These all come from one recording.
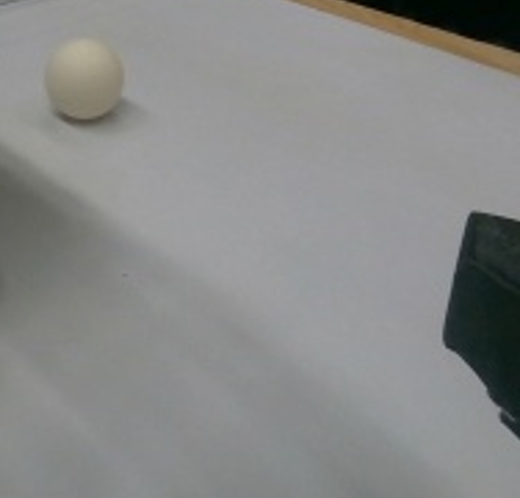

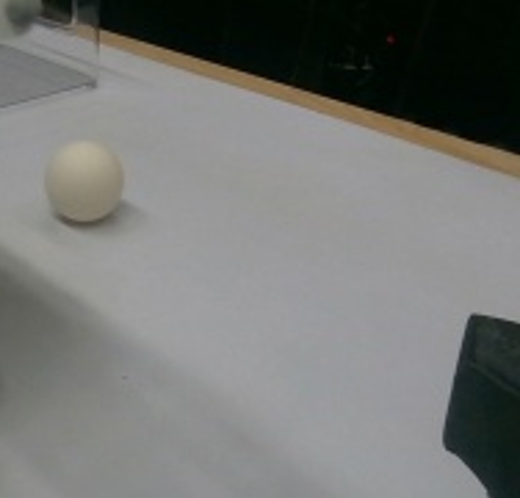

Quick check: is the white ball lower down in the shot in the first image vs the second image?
no
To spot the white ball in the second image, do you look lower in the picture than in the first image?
yes
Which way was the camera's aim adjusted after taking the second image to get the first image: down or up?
down
